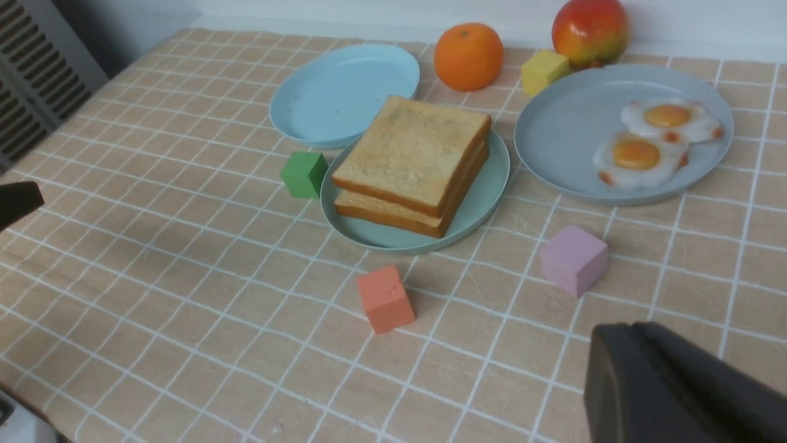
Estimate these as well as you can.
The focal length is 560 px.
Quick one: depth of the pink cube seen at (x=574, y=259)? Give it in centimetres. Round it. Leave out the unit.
41
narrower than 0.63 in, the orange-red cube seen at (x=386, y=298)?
no
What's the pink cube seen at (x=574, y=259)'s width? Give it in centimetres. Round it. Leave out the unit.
5
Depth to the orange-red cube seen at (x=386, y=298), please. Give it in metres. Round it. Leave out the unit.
0.43
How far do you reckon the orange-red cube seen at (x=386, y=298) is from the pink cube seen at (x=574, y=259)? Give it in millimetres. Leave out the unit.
143
